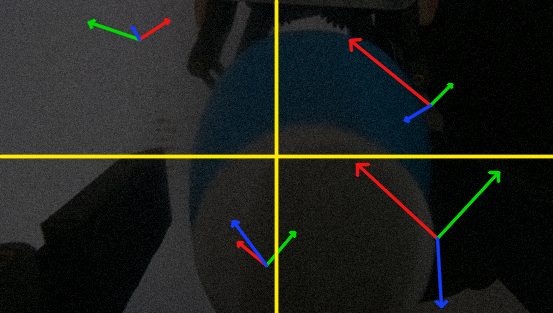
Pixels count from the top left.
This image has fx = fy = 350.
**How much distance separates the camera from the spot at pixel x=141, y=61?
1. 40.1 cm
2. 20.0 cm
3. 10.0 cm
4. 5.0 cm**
1

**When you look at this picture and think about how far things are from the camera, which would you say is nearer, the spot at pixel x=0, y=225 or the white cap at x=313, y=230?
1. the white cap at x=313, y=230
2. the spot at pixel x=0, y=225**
1

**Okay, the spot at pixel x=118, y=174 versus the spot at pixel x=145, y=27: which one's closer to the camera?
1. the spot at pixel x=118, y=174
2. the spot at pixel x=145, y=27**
1

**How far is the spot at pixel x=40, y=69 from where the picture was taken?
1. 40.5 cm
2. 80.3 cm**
1

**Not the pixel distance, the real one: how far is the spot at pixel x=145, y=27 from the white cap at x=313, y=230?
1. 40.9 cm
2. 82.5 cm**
1

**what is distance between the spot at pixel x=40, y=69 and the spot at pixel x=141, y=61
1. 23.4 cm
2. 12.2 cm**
2

